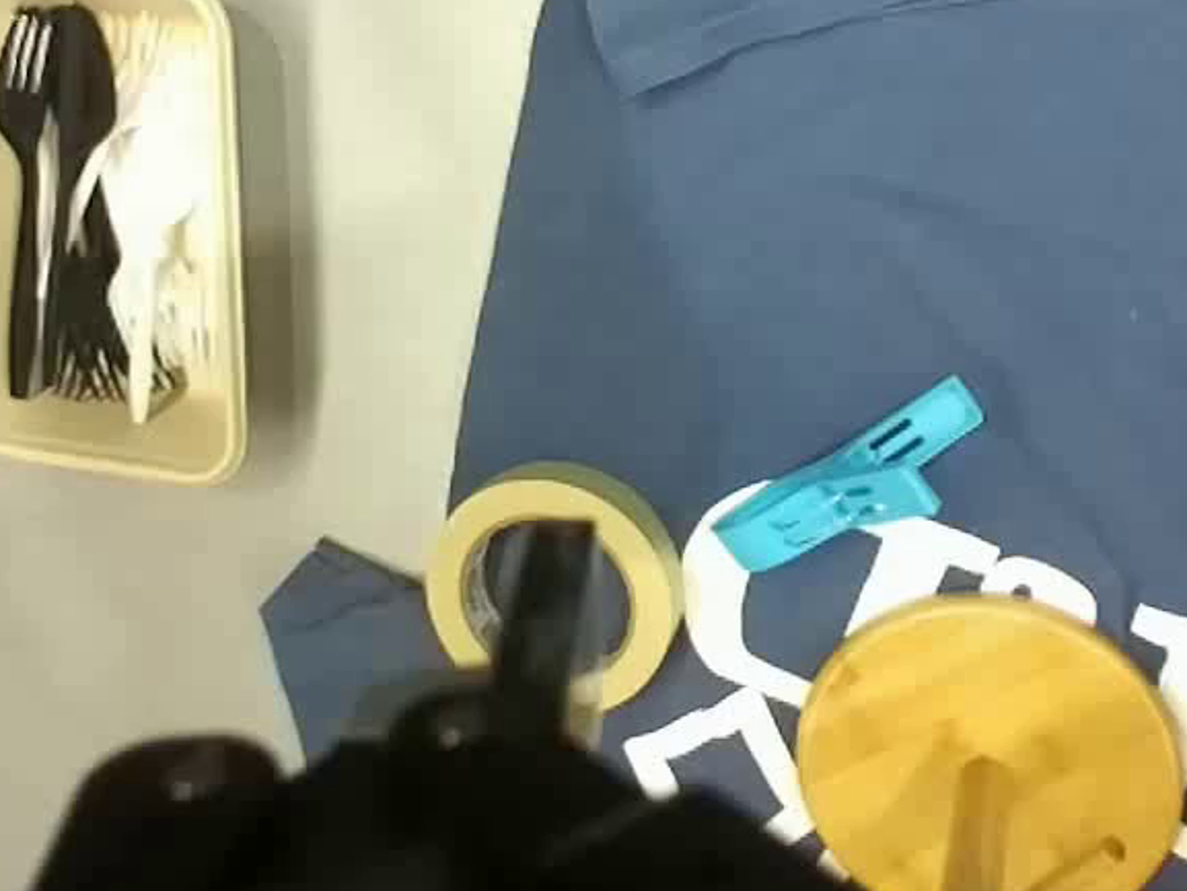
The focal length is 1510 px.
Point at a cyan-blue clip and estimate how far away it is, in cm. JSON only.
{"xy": [842, 480], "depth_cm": 61.8}
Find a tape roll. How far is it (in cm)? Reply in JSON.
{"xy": [556, 589], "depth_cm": 13.8}
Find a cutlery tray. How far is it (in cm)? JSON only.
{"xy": [77, 433], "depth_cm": 70.3}
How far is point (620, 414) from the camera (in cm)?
65.8
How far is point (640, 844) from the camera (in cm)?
9.3
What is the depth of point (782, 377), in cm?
62.4
